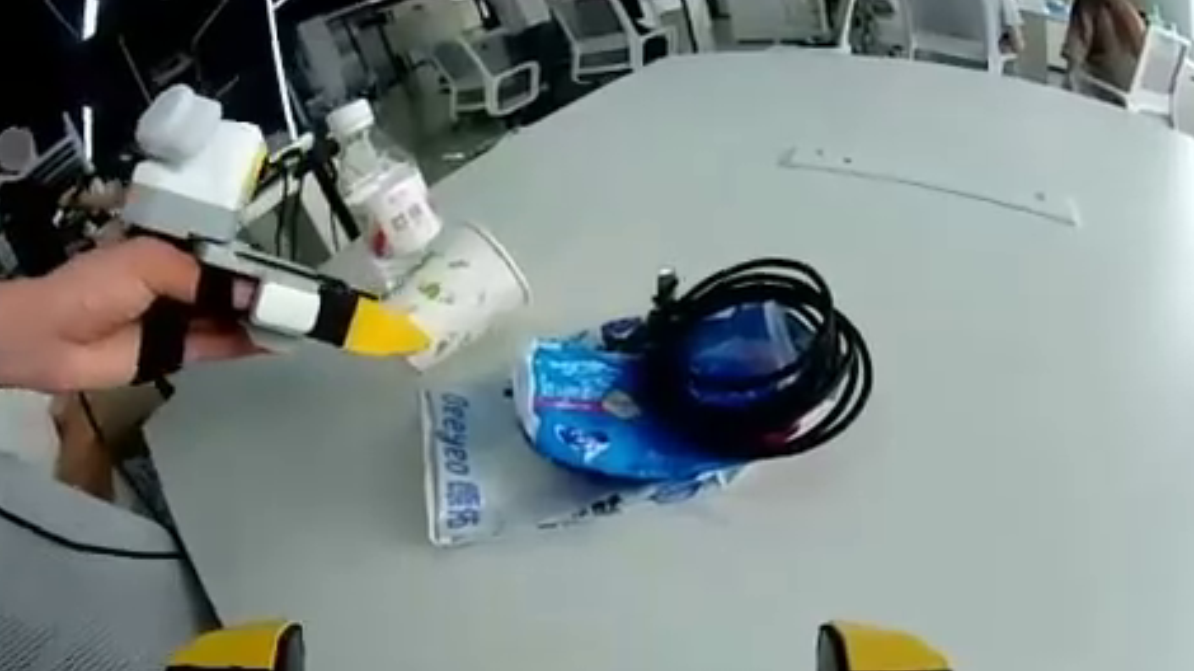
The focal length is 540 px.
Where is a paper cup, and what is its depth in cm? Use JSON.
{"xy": [466, 280], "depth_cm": 29.0}
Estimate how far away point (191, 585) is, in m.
0.28
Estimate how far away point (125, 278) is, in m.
0.19
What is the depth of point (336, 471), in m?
0.31
